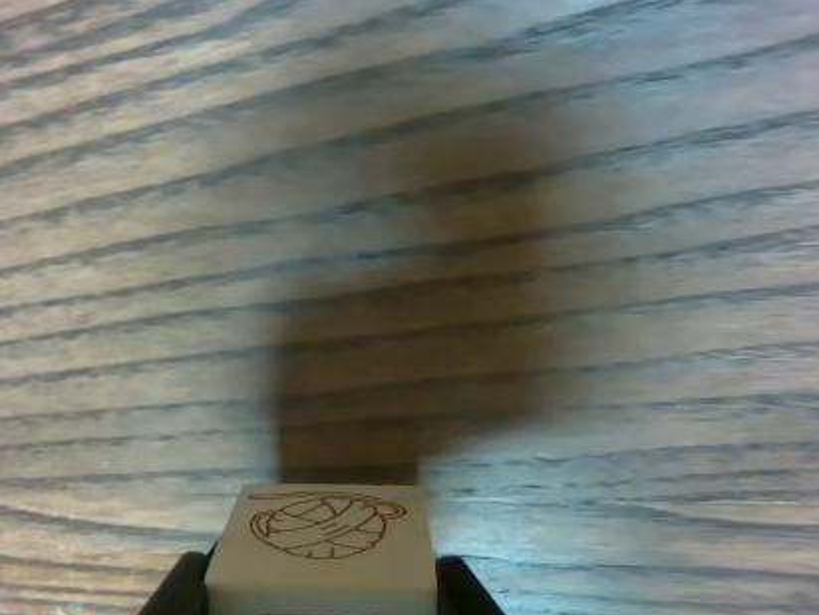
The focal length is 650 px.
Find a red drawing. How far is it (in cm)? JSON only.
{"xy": [330, 526], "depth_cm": 9.4}
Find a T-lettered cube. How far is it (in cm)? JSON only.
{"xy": [321, 582], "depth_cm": 8.0}
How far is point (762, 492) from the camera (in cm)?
10.7
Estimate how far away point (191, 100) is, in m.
0.104
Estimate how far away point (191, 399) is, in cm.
12.1
